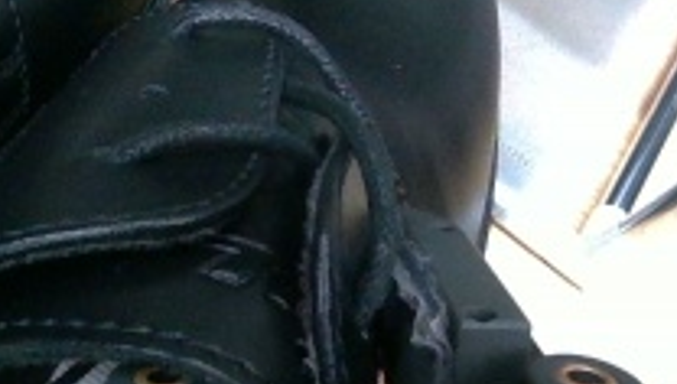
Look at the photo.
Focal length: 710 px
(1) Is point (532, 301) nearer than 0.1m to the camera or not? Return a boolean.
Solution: False
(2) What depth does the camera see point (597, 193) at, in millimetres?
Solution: 243mm.
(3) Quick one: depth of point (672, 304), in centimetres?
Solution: 23.2cm.
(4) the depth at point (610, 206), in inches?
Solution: 9.3in.
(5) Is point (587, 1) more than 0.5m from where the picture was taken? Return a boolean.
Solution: False
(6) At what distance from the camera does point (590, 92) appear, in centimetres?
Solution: 26.5cm.
